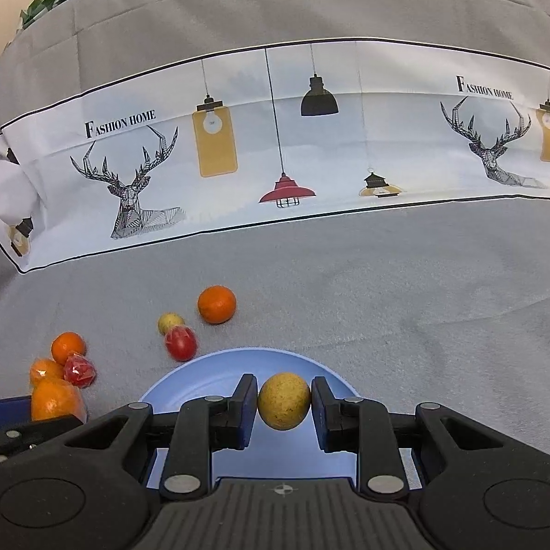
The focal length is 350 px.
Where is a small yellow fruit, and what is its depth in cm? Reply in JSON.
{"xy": [284, 400], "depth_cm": 12.9}
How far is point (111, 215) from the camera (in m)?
0.513
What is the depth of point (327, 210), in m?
0.462
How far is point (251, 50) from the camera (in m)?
0.423
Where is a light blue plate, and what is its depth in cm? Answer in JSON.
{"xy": [274, 454], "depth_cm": 24.3}
